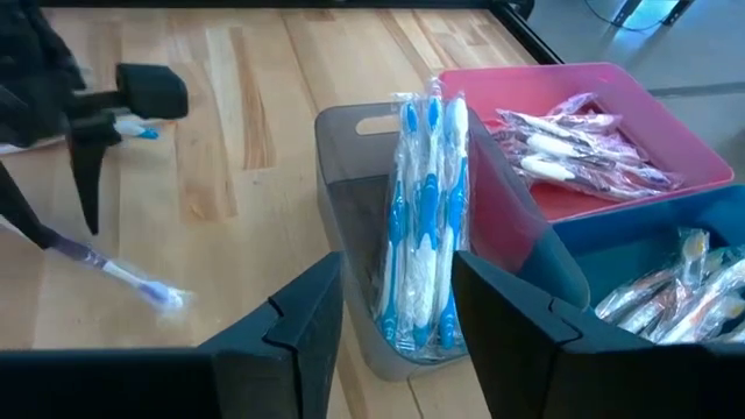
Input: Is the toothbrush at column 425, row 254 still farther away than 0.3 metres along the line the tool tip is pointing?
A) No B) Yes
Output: A
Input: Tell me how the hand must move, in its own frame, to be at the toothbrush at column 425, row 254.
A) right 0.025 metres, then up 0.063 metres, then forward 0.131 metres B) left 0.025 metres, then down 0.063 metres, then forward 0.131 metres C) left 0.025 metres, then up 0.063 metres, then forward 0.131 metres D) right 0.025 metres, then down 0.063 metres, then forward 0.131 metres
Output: D
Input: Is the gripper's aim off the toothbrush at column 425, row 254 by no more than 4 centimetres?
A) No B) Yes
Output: A
